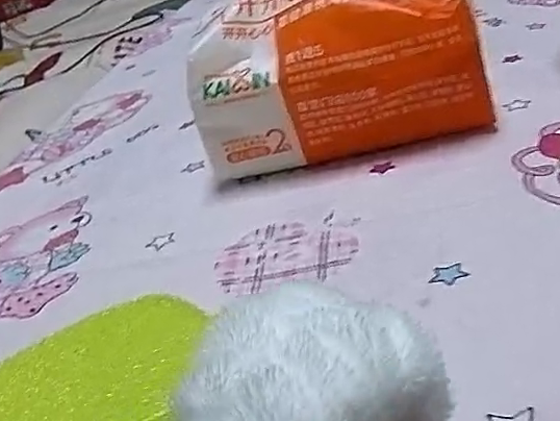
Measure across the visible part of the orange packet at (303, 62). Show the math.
Physical size ≈ 10.1 cm
Opposite edges: (188, 87), (476, 27)
Size in pixels = √((476 - 188)² + (87 - 27)²) = 294 px
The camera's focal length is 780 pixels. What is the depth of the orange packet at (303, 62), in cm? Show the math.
Distance from the camera = focal length · physical size / size in pixels = 780 · 10.1 / 294 = 26.8 cm
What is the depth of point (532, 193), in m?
0.222
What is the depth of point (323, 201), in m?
0.254
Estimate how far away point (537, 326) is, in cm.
17.2
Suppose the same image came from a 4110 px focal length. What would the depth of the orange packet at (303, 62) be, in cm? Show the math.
Distance from the camera = focal length · physical size / size in pixels = 4110 · 10.1 / 294 = 141.2 cm
